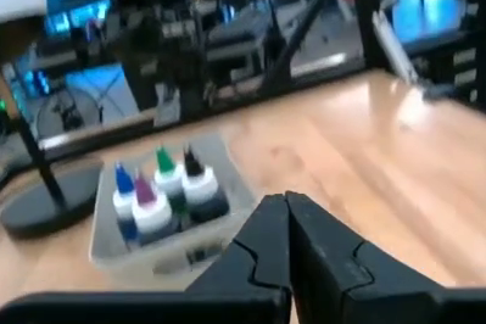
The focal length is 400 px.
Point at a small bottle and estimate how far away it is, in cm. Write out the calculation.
Pixel: (207, 201)
Opposite edges: (184, 189), (216, 180)
Span in pixels = √((216 - 184)² + (189 - 180)²) = 33 px
Physical span ≈ 2.6 cm
Distance = focal length · physical span / span in pixels = 400 · 2.6 / 33 = 31.5 cm
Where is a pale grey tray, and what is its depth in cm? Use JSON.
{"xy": [161, 266], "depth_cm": 28.7}
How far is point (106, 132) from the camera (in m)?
0.791
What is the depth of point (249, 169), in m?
0.521
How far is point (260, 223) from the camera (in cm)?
8.4
